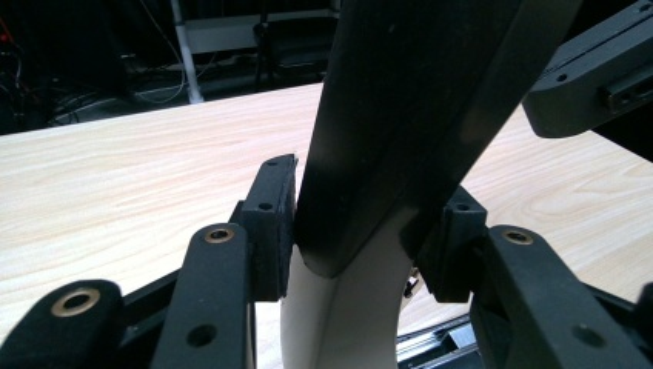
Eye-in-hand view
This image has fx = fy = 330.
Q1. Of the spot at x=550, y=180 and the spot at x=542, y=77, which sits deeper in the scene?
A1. The spot at x=550, y=180 is farther.

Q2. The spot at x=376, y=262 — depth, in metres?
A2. Its depth is about 0.080 meters.

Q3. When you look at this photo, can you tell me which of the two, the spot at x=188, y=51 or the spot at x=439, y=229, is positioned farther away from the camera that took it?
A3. The more distant is the spot at x=188, y=51.

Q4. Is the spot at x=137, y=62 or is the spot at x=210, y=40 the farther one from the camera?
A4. The spot at x=137, y=62 sits farther back.

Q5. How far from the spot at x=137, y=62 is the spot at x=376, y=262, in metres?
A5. Best guess: 2.117 meters.

